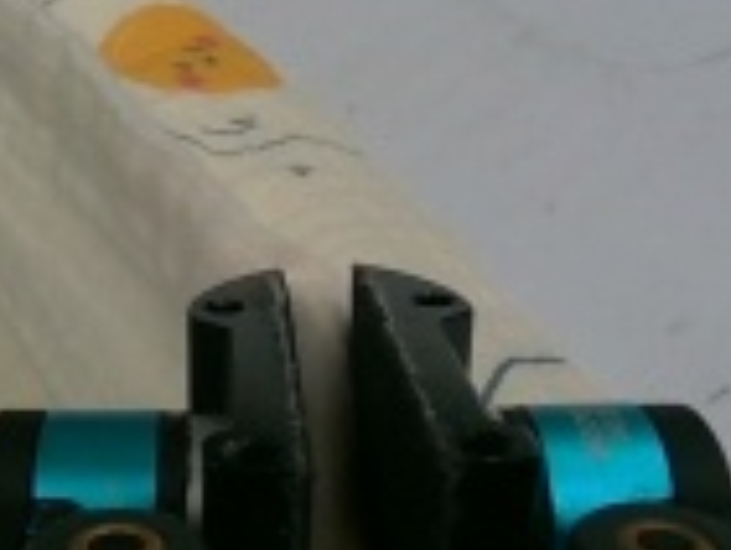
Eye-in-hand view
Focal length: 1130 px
**Which of the surface at <464, 485> and the surface at <277, 38> is the camera farther from?**
the surface at <277, 38>

**Which of the surface at <469, 75> and the surface at <531, 277> is the camera farther from?**
the surface at <469, 75>

**Which of the surface at <241, 454> and the surface at <349, 54> is the camera farther from?**
the surface at <349, 54>

**Distance of the surface at <718, 95> from camera < 100 millimetres? Answer yes or no.**
no

**Calculate the distance from the surface at <718, 95> to the surface at <469, 75>. Roughly is fine.**
50 millimetres

**What distance is there between the surface at <531, 277> and the surface at <277, 38>? Roughly is fine.**
90 millimetres

